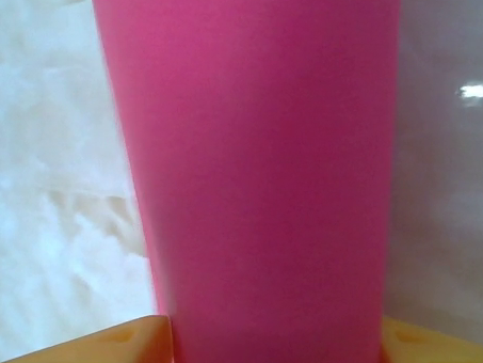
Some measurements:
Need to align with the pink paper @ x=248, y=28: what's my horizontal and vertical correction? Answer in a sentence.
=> Go 0.3 cm left and 6.5 cm up.
